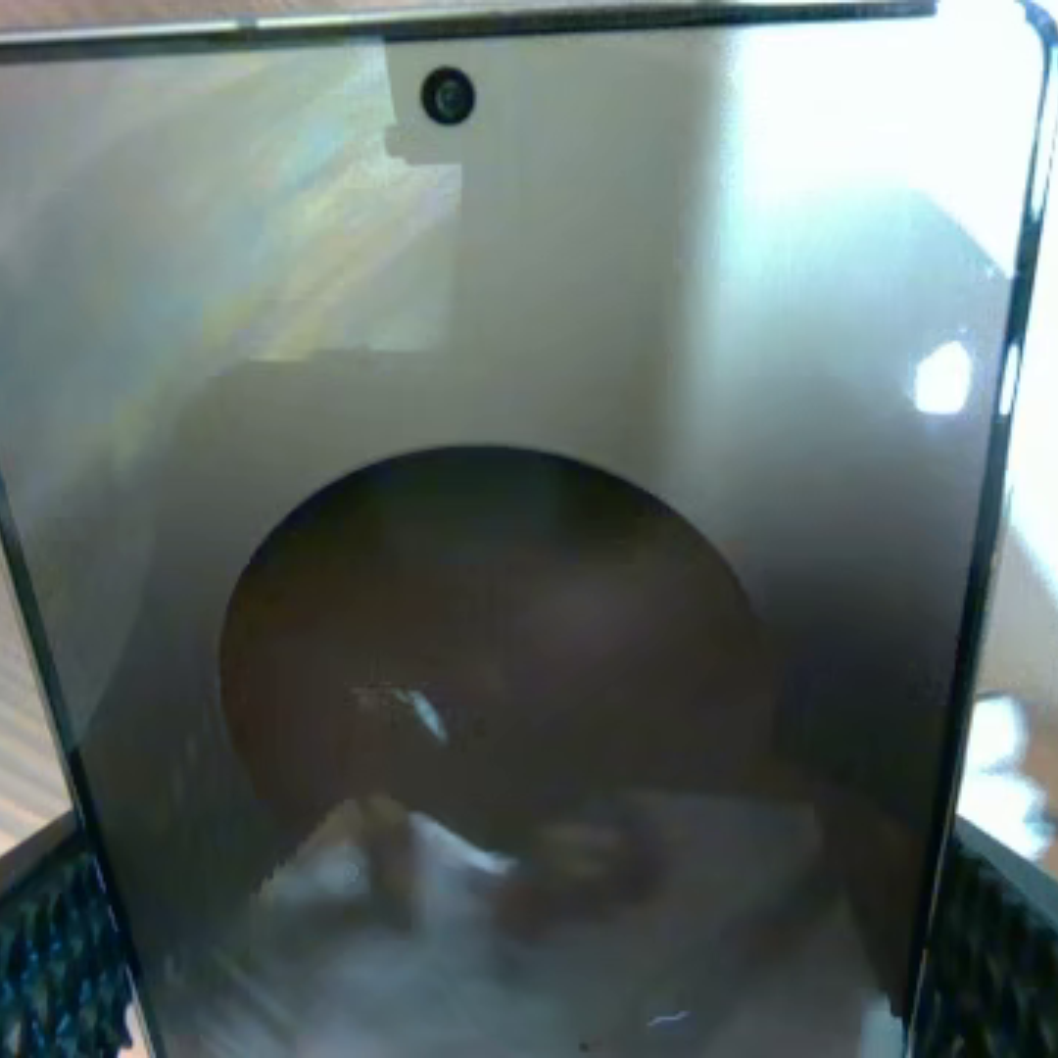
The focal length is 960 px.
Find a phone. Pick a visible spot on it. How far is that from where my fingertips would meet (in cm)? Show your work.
Where the fingertips would meet: at (530, 868), depth ≈ 9.5 cm
Phone: at (483, 321), depth ≈ 7.1 cm
Forward = object depth − fingertip depth = 7.1 − 9.5 = -2.4 cm
Right of the fingertips ≈ -0.3 cm
Down from the fingertips ≈ -4.9 cm
Straight-line distance = √(forward² + right² + down²) = √((-2.4)² + (-0.3)² + (-4.9)²) = 5.5 cm
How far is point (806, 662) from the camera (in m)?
0.08
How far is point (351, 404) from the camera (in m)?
0.07
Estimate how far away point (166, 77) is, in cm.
6.5
